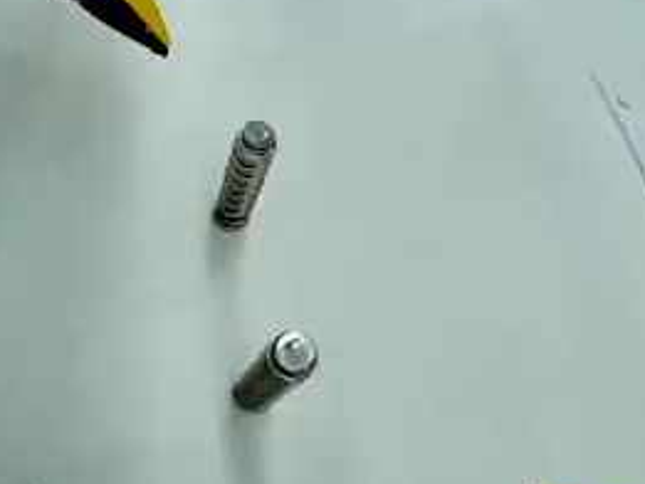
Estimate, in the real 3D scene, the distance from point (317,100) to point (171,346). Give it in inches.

6 inches

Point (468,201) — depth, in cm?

28 centimetres or so.

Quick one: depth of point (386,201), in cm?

Point (386,201) sits about 26 centimetres away.

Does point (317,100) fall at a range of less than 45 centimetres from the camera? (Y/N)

Y

